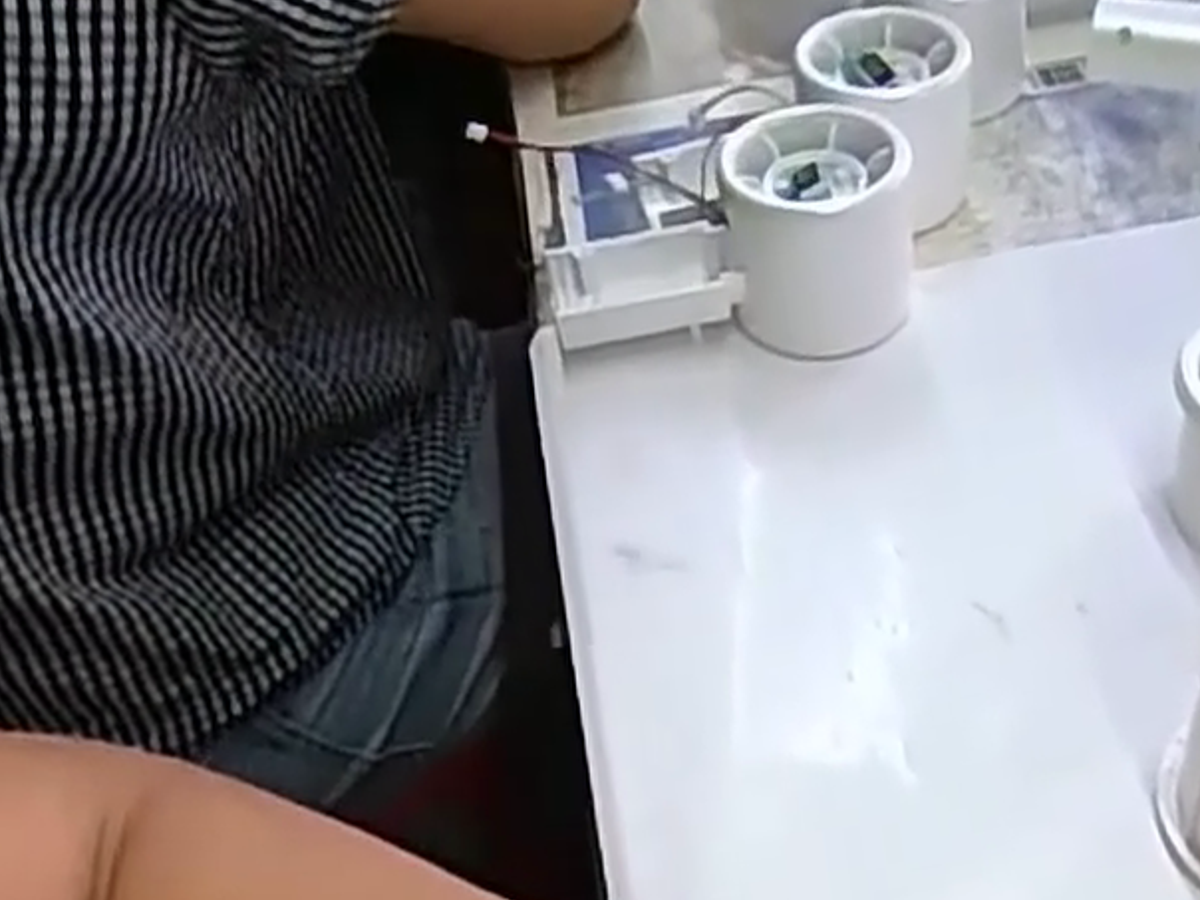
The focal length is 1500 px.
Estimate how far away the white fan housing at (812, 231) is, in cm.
46.7
